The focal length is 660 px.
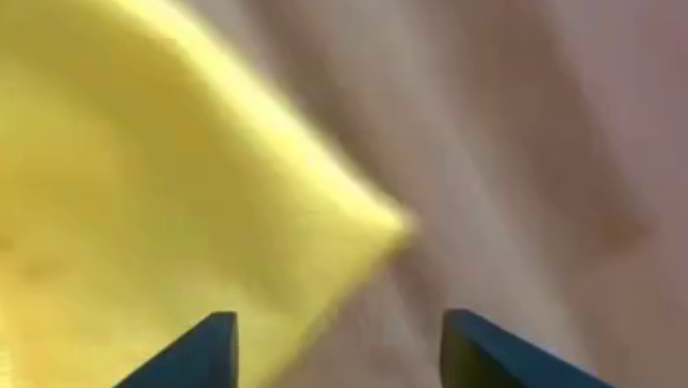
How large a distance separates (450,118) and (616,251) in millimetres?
74

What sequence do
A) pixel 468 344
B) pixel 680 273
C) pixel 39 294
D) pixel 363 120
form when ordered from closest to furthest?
1. pixel 468 344
2. pixel 39 294
3. pixel 363 120
4. pixel 680 273

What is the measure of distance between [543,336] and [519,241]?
3.4cm

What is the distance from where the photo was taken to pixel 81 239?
7.18 inches

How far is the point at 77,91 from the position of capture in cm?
17.4

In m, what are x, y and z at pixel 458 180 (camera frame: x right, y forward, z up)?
(0.037, 0.221, 0.004)

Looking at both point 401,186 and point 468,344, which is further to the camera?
point 401,186

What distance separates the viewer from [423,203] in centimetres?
21.8

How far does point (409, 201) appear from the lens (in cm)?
21.7

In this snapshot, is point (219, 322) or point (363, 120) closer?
point (219, 322)

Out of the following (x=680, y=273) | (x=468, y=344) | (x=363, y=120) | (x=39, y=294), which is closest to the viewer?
(x=468, y=344)

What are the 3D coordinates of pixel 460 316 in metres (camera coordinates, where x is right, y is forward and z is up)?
(0.018, 0.104, -0.019)

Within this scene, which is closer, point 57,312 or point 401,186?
point 57,312

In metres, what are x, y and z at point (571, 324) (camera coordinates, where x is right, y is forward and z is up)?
(0.077, 0.230, -0.045)

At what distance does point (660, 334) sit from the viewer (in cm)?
23.7

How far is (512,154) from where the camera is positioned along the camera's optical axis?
0.738 feet

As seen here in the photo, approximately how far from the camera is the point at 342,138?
212 mm

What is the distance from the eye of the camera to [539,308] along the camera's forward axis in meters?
0.227

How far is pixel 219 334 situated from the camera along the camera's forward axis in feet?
0.301

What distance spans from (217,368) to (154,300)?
0.366 feet

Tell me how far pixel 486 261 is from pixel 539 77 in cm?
6.3

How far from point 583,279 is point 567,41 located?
0.080 metres

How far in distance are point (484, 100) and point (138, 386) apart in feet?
0.566
